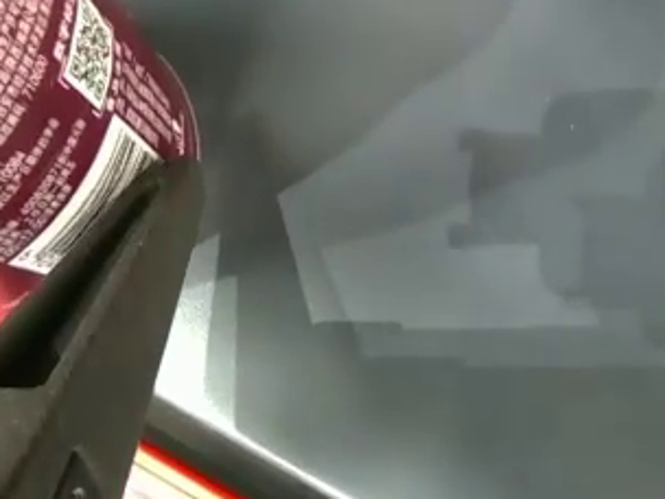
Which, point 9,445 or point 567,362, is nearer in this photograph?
point 9,445

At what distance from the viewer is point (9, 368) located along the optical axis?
84 mm

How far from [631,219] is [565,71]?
36 mm

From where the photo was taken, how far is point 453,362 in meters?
0.145

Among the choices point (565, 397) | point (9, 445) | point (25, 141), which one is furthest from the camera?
point (565, 397)

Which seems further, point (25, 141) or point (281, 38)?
point (281, 38)

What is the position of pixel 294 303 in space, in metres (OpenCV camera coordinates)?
(-0.007, 0.011, 0.150)

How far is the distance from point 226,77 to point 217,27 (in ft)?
0.040

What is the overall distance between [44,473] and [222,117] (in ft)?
0.310

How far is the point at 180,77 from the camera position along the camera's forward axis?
0.158 m

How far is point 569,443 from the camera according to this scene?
5.57 inches

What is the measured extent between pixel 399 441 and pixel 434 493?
1.2cm

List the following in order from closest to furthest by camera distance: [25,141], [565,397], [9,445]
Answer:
1. [9,445]
2. [25,141]
3. [565,397]

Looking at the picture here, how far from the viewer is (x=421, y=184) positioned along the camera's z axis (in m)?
0.150

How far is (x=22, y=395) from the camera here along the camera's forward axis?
80mm

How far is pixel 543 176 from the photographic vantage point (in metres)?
0.149

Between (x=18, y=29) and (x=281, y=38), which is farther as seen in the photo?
(x=281, y=38)

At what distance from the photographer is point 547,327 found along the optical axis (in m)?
0.145

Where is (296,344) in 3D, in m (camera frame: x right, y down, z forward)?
(-0.007, 0.019, 0.149)

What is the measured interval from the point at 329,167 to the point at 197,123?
3.0 cm

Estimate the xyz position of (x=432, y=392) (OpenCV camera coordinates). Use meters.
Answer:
(0.020, 0.029, 0.145)

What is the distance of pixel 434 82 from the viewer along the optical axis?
0.154 metres

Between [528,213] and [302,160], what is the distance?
0.162 feet
